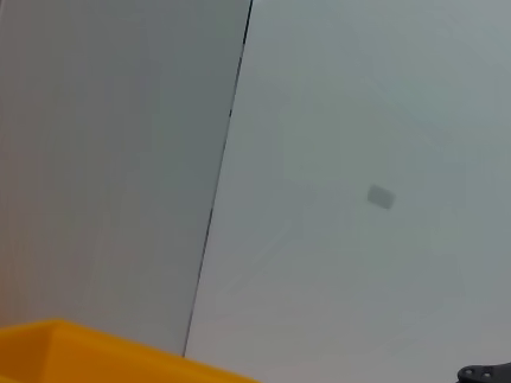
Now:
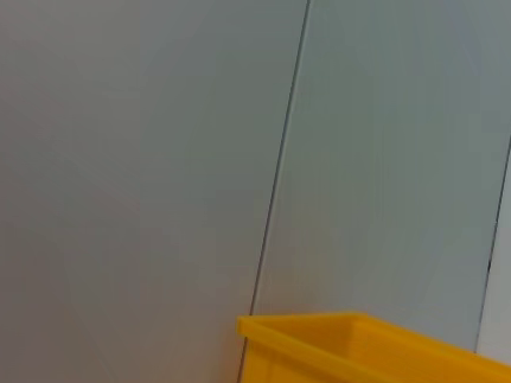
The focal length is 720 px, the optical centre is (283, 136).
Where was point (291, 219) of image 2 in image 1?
out of view
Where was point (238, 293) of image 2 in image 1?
out of view
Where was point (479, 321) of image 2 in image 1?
[192, 307]
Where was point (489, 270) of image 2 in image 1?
[203, 257]
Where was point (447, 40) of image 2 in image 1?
[165, 34]
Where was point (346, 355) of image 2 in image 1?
[44, 365]
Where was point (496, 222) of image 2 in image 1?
[211, 210]
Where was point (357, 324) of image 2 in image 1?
[57, 332]
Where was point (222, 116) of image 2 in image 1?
out of view
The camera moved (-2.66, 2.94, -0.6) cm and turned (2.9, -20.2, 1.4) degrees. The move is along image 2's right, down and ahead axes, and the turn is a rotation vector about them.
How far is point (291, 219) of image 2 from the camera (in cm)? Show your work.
Match in image 1: out of view, so can't triangulate
Depth by eye ≈ 54.3 cm
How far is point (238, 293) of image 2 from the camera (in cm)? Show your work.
Match in image 1: out of view, so can't triangulate
Depth by eye ≈ 50.8 cm
